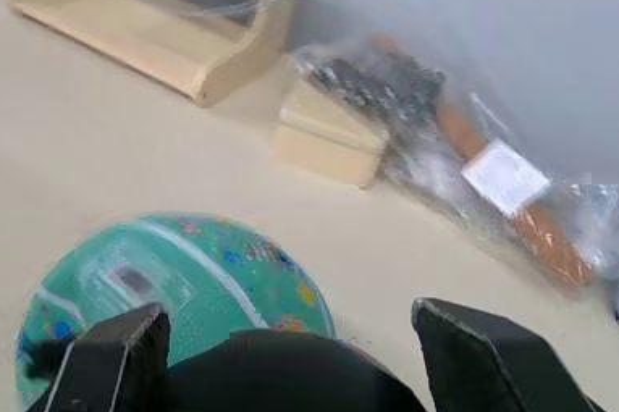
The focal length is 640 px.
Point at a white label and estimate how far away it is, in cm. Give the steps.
Location: (500, 173)
Endpoints: (480, 153), (529, 202)
Size in pixels = sqrt((529 - 480)**2 + (202 - 153)**2) = 69 px
True size ~ 6.3 cm
Distance from the camera = focal length * true size / size in pixels = 640 * 6.3 / 69 = 58.4 cm
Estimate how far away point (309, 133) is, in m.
0.596
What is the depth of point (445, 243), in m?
0.567
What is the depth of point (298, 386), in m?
0.079
